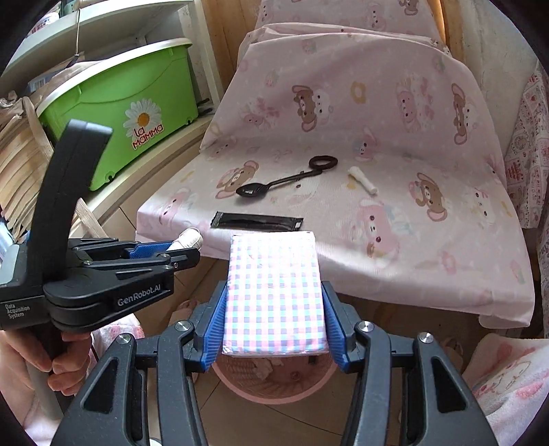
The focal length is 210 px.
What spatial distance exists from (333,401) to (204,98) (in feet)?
3.147

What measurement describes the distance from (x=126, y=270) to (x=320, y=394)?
1.729 feet

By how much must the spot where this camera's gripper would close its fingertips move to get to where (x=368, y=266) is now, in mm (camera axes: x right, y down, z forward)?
(80, -7, 38)

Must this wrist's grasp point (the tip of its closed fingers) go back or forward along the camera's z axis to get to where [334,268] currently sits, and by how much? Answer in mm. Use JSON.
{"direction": "forward", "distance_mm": 47}

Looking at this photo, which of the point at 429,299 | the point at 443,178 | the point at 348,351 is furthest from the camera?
the point at 443,178

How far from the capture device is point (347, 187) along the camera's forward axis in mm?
244

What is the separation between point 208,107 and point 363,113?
0.499 metres

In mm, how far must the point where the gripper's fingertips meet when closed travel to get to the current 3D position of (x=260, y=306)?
33

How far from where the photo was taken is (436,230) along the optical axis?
6.91 inches

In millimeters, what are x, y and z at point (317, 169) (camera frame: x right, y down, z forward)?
(59, -84, 275)

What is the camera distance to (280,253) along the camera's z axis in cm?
11.7

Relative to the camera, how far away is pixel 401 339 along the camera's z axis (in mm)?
68

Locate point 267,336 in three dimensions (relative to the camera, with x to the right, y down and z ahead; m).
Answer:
(-0.003, 0.048, 0.088)

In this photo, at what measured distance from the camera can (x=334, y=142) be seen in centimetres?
32.5

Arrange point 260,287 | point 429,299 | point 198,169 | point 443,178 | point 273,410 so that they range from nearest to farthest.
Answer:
point 260,287 < point 429,299 < point 443,178 < point 198,169 < point 273,410

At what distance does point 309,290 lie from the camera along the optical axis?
102 mm

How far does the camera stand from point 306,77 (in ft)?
0.831

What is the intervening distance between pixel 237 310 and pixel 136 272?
6.7 cm

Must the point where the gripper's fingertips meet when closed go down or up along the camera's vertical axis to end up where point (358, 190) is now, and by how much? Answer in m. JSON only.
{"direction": "up", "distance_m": 0.085}

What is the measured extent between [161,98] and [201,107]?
7.01 inches

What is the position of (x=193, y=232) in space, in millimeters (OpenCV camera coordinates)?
(-82, 1, 202)

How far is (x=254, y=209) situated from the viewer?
0.797 ft

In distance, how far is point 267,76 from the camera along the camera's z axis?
27.0 cm

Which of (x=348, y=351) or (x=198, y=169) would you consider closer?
(x=348, y=351)

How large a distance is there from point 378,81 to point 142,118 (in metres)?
0.502

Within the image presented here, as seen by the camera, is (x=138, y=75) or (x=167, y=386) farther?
(x=138, y=75)

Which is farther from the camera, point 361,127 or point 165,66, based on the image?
point 165,66
